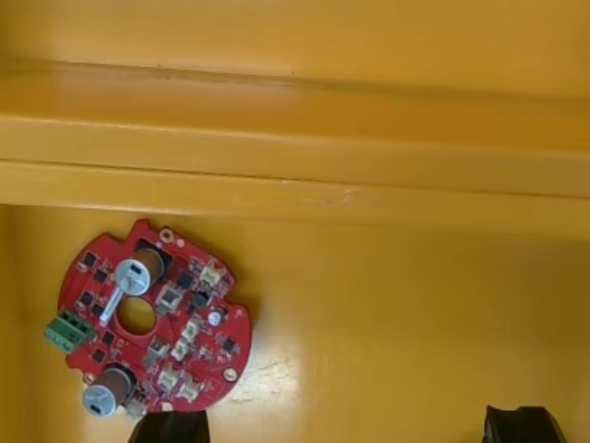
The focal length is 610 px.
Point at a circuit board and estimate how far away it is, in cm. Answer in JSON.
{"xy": [196, 347], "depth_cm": 27.0}
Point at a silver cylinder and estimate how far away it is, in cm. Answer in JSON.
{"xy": [111, 389], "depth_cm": 26.5}
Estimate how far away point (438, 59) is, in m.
0.249
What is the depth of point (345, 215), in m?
0.198
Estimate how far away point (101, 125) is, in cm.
18.8
